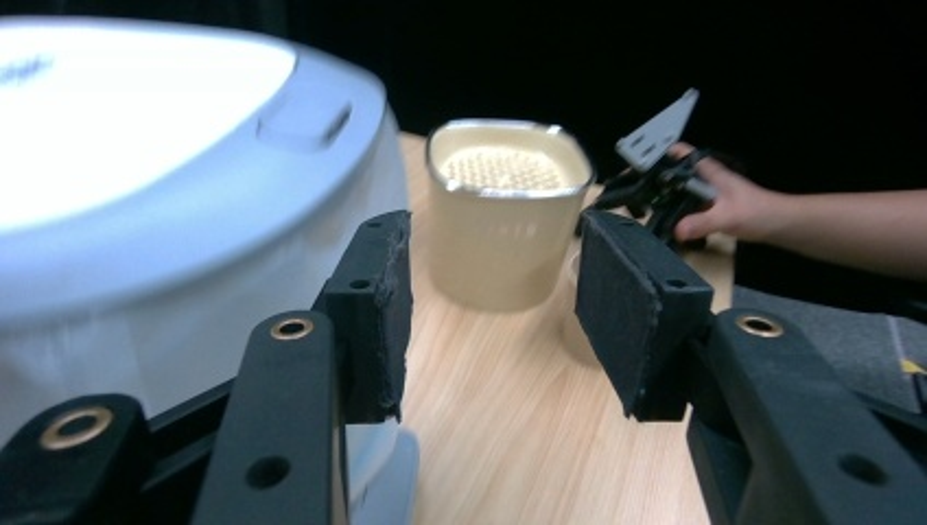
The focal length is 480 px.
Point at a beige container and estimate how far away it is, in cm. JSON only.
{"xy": [510, 169], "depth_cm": 45.0}
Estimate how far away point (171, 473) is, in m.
0.06
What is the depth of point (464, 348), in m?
0.41
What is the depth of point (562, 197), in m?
0.38
